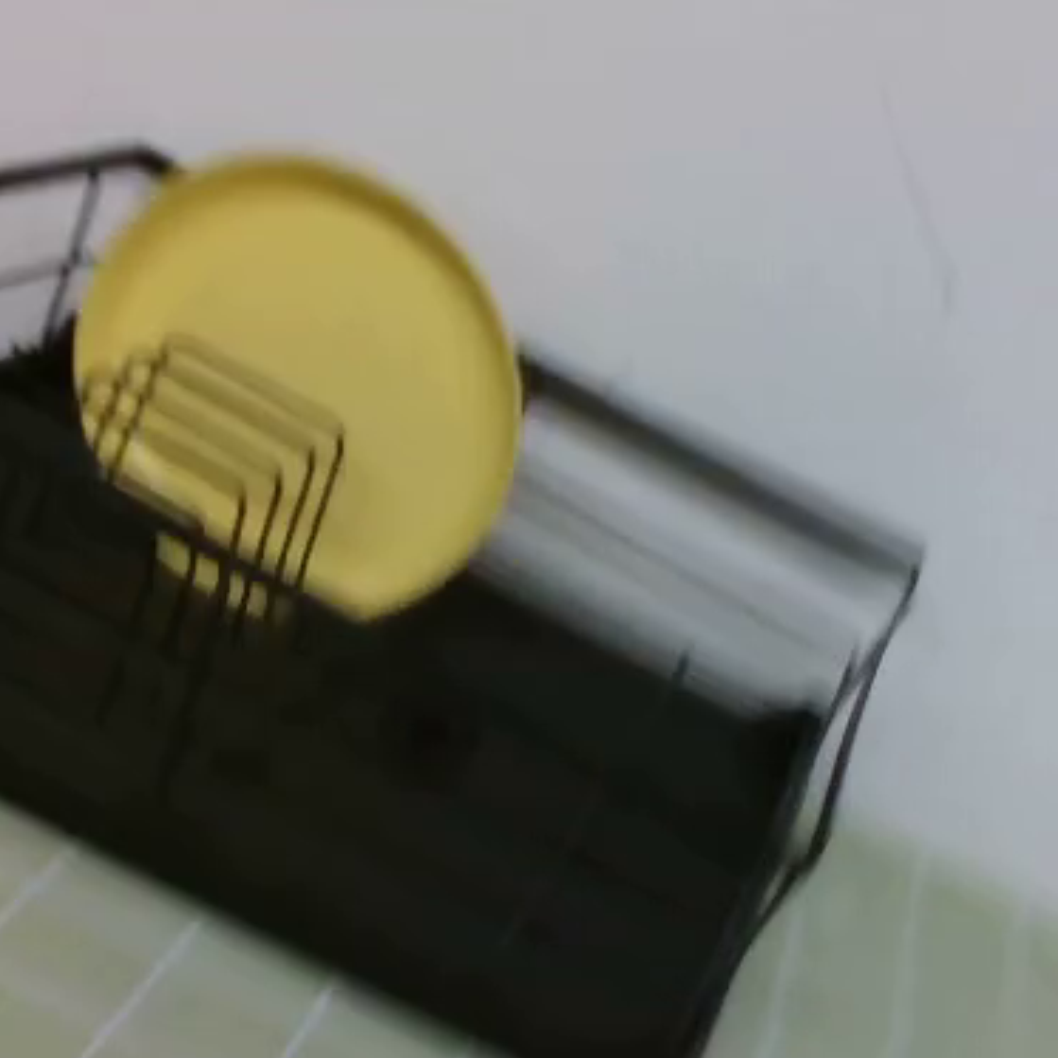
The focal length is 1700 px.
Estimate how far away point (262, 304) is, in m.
0.662
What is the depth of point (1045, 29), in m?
0.620
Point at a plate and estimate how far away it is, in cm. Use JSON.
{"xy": [310, 279], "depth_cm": 65.7}
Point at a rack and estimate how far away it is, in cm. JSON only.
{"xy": [531, 798], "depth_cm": 60.2}
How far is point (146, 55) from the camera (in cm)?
73.7
